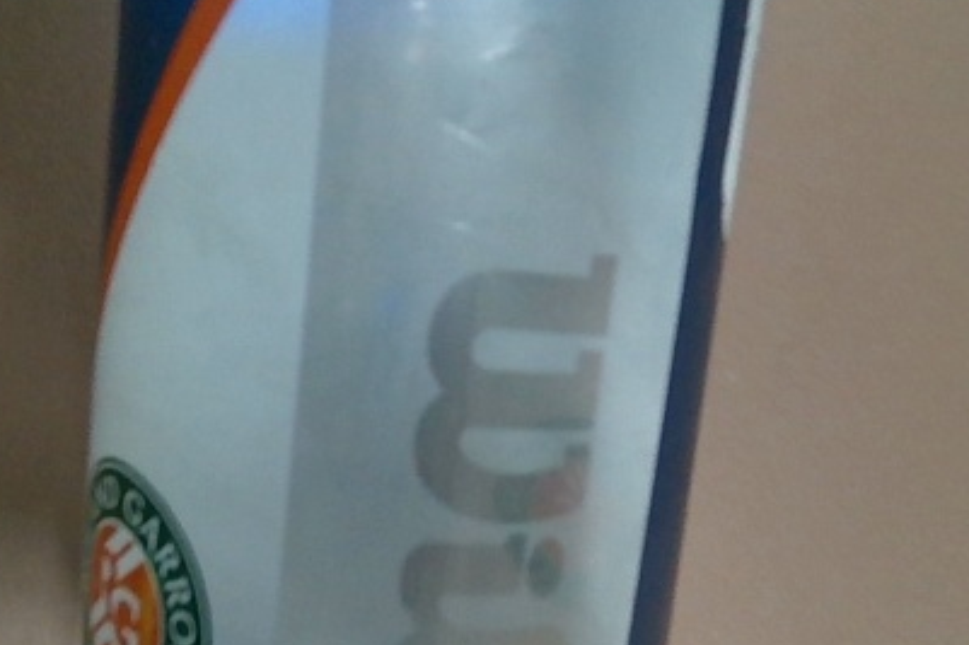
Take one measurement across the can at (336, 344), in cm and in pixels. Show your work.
Physical size ≈ 6.3 cm
Endpoints: (100, 328), (703, 369)
Apparent size = sqrt((703 - 100)^2 + (369 - 328)^2) = 604 px
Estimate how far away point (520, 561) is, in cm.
8.8
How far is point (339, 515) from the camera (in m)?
0.085
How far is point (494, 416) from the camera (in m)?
0.085
